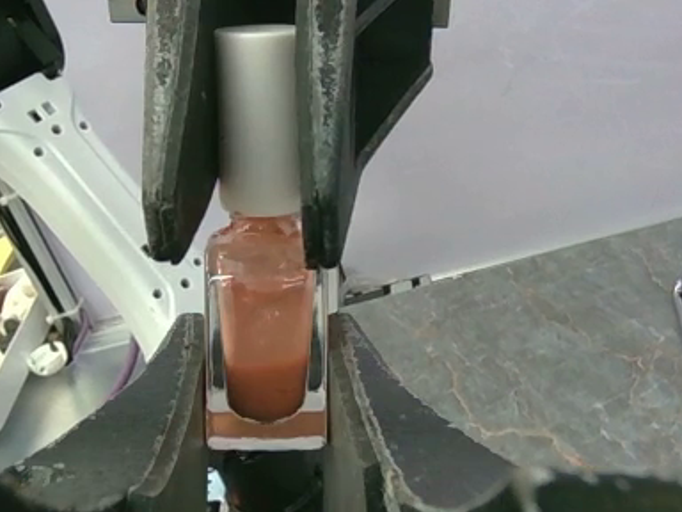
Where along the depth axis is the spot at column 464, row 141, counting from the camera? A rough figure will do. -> Maybe 0.75 m.
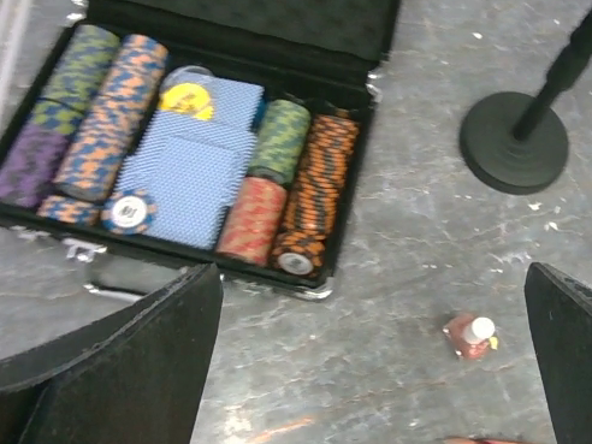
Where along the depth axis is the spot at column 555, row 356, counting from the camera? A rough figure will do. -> Maybe 0.12 m.
